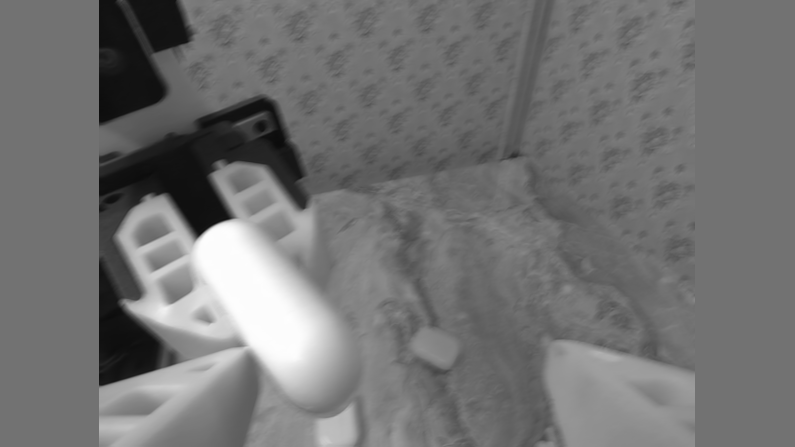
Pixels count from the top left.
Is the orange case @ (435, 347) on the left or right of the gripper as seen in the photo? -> right
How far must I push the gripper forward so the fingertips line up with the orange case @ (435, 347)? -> approx. 26.6cm
